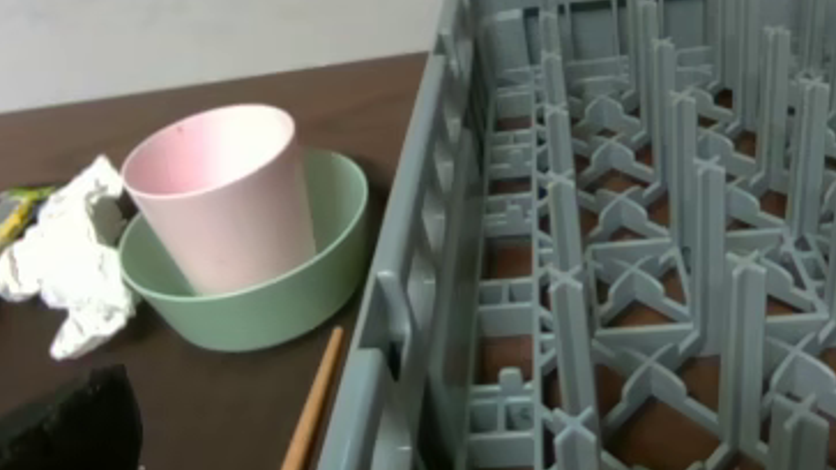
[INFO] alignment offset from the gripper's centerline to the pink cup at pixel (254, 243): 10.1 centimetres left; 9.6 centimetres down
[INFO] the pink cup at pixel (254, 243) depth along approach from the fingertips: 19.9 centimetres
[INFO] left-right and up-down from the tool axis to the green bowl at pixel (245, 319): 10.5 centimetres left; 12.5 centimetres down
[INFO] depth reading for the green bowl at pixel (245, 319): 31.6 centimetres
